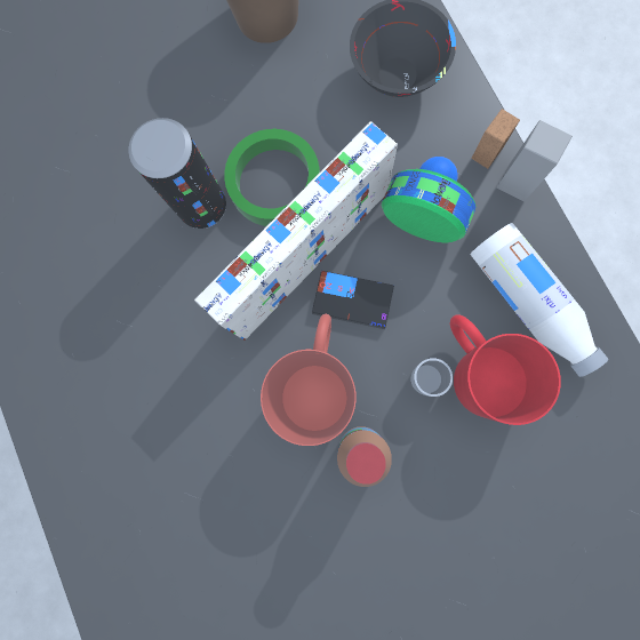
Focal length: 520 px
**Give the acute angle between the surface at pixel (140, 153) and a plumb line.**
89 deg

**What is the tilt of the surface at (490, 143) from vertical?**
1 deg

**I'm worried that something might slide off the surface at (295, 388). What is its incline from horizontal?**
0 deg

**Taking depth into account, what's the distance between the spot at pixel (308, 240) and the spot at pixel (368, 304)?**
10.8 cm

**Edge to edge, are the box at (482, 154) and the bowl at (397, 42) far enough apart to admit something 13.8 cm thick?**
no

